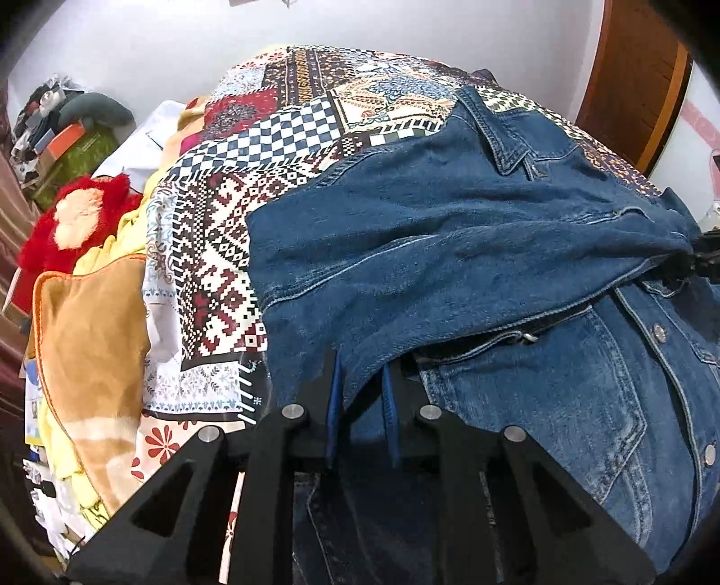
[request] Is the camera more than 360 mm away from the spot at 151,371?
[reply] No.
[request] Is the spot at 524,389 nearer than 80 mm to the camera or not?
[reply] No.
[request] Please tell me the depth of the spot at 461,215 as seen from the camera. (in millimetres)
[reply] 182
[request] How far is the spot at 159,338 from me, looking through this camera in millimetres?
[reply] 200
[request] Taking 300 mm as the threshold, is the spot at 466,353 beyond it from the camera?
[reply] No.
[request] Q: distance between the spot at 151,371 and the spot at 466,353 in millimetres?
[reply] 263
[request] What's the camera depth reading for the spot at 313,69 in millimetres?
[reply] 430
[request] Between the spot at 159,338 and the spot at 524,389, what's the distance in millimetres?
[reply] 278
